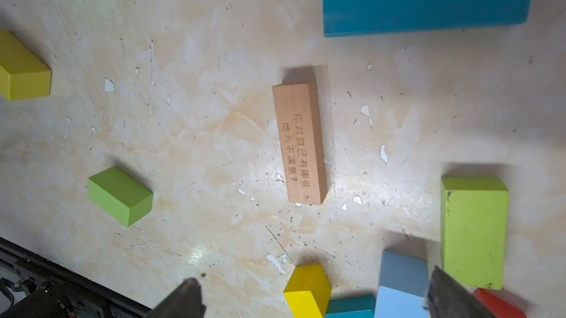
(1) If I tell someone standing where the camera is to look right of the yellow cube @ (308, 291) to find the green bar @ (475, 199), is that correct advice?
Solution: yes
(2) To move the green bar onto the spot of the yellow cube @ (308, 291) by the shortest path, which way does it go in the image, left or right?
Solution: left
